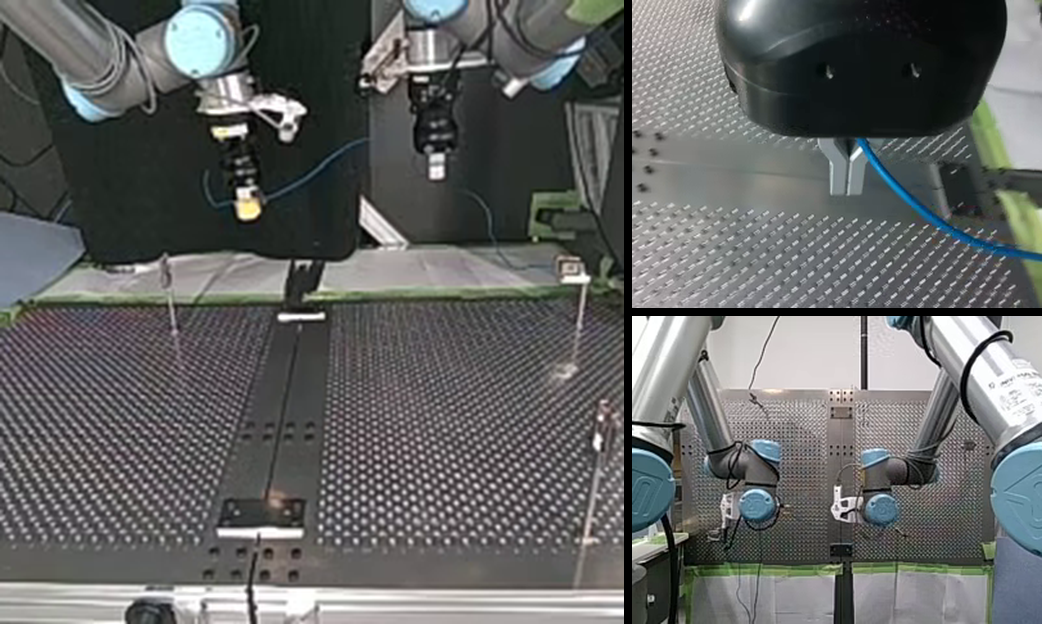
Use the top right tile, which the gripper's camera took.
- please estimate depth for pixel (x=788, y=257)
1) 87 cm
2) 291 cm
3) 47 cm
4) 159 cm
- 3) 47 cm
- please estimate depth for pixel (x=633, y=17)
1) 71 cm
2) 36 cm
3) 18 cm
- 1) 71 cm
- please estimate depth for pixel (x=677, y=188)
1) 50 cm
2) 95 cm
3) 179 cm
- 1) 50 cm
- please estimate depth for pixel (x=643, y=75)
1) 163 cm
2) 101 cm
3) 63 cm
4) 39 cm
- 3) 63 cm
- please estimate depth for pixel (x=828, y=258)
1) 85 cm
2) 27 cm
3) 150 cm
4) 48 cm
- 4) 48 cm
